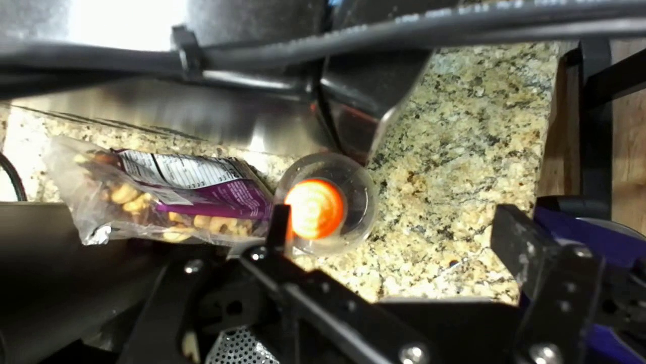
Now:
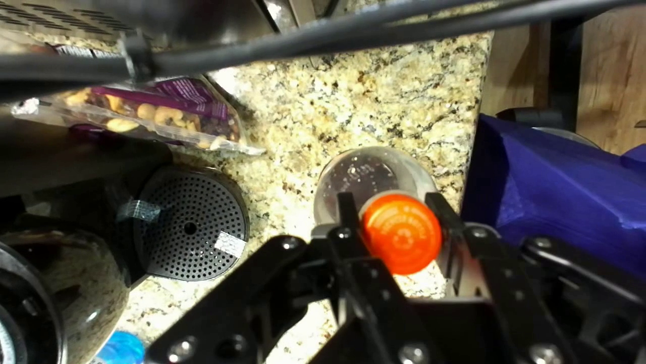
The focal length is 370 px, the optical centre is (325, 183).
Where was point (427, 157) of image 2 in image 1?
[479, 262]
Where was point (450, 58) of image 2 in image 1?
[502, 162]
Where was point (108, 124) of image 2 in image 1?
[164, 237]
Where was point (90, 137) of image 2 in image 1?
[145, 245]
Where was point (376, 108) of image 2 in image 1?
[426, 209]
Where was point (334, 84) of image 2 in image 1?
[383, 183]
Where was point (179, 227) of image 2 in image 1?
hidden
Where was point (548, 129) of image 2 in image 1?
[593, 219]
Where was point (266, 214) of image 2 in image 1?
hidden
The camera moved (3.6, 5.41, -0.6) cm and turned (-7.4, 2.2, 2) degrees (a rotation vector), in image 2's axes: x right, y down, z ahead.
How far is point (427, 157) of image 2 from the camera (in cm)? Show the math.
In image 1: (479, 262)
Lens distortion: small
With the camera's turn undone = (479, 262) rotated by (7.4, -2.2, -2) degrees = (462, 207)
Shift in y = 207 - 157 = 50 px
Pixels from centre = 207 - 183 = 24 px
Depth = (focal length * move down - pixels from centre * move ahead) / shift = (370 * 5.41 - 24 * (-0.6)) / 50 = (2001.7 - (-14.4)) / 50 = 2016.1 / 50 = 40.3 cm
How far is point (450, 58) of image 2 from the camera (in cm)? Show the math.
In image 1: (502, 162)
Lens distortion: small
With the camera's turn undone = (502, 162) rotated by (7.4, -2.2, -2) degrees = (486, 108)
Shift in y = 108 - 58 = 50 px
Pixels from centre = 108 - 183 = -75 px
Depth = (focal length * move down - pixels from centre * move ahead) / shift = (370 * 5.41 - (-75) * (-0.6)) / 50 = (2001.7 - 45) / 50 = 1956.7 / 50 = 39.1 cm
